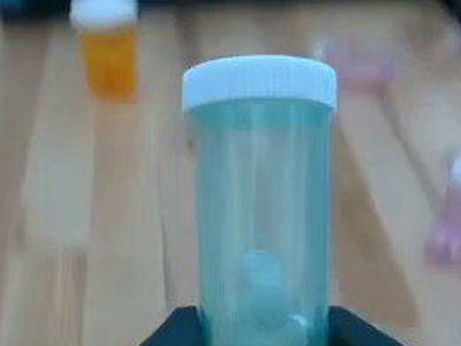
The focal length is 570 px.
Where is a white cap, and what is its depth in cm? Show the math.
Pixel: (260, 85)
Opposite edges: (182, 83), (336, 83)
Size in the image = 336 - 182 = 154 px
Actual size ~ 2.7 cm
Depth = focal length * actual size / size in the image = 570 * 2.7 / 154 = 10.0 cm
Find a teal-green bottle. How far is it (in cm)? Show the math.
Pixel: (260, 249)
Opposite edges: (198, 254), (329, 254)
Size in the image = 329 - 198 = 131 px
Actual size ~ 2.3 cm
Depth = focal length * actual size / size in the image = 570 * 2.3 / 131 = 10.0 cm
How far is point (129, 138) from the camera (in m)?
0.41
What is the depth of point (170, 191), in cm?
36.8
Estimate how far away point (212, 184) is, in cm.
9.9
